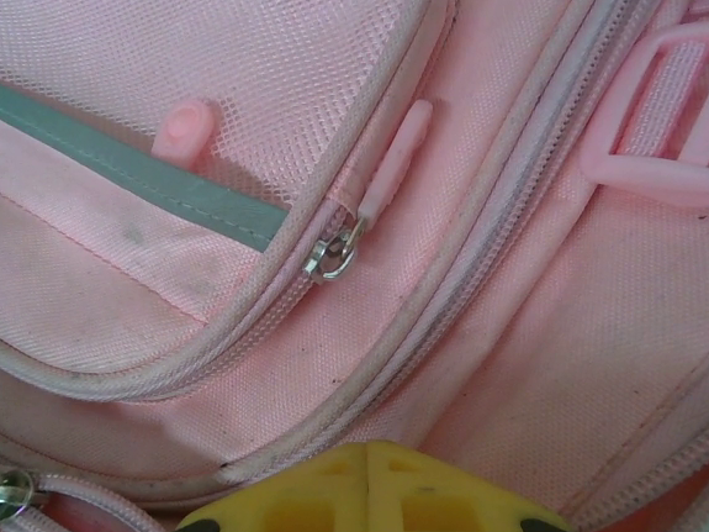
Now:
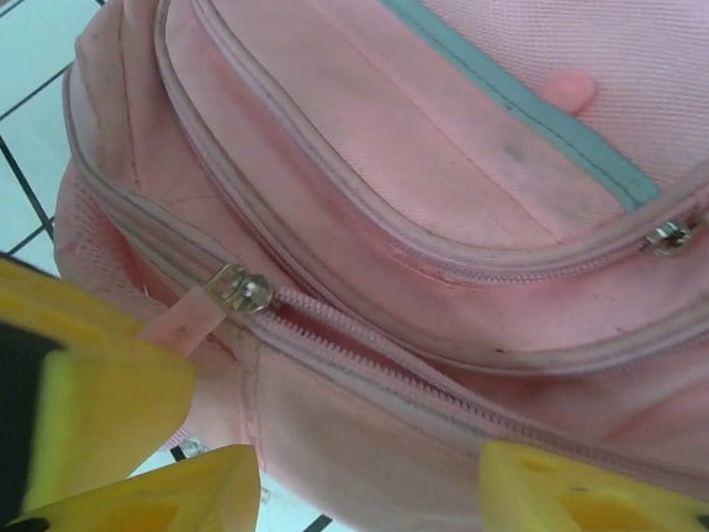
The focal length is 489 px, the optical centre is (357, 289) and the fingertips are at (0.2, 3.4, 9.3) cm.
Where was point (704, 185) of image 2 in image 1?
[333, 182]
